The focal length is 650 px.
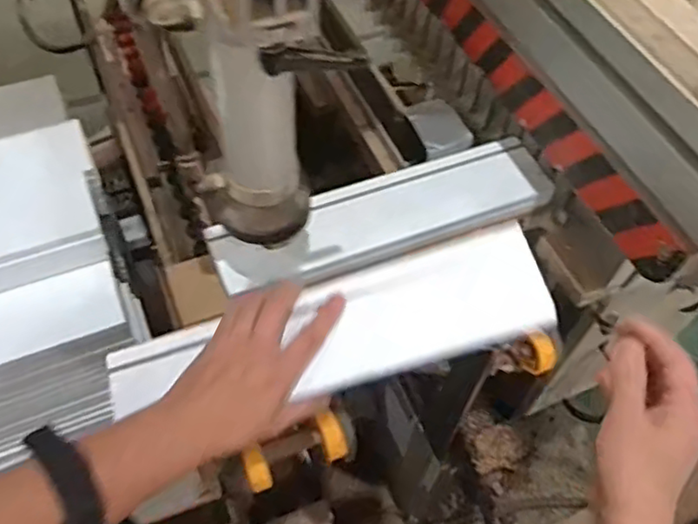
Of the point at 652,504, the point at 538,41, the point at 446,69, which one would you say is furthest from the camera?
the point at 446,69

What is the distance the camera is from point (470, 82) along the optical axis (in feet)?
2.46

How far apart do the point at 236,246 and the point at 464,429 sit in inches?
19.69

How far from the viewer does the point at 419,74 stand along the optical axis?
2.711 feet

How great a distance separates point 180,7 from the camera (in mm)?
376

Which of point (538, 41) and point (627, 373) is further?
point (538, 41)

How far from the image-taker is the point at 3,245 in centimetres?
62.4

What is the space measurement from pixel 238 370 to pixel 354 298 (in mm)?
108

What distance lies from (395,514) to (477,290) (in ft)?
3.24

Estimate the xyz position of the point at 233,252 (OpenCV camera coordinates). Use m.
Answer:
(-0.107, -0.009, 0.600)

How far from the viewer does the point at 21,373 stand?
62.8 cm

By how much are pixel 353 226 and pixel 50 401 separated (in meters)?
0.37

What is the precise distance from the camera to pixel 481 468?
3.024ft

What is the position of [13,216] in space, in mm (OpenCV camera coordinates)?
(-329, -45, 634)

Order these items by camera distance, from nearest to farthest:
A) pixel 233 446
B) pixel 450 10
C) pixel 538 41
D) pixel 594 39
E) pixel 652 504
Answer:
1. pixel 652 504
2. pixel 233 446
3. pixel 594 39
4. pixel 538 41
5. pixel 450 10

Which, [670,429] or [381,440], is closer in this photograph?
[670,429]

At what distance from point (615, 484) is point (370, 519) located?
1.05 metres

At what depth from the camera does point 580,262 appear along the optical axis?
0.66 m

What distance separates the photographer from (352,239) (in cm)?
61.8

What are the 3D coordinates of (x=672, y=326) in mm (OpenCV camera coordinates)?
(588, 118, 1178)

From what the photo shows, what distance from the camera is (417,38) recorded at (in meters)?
0.83

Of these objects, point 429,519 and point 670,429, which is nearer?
point 670,429

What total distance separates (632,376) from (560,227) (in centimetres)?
29.3
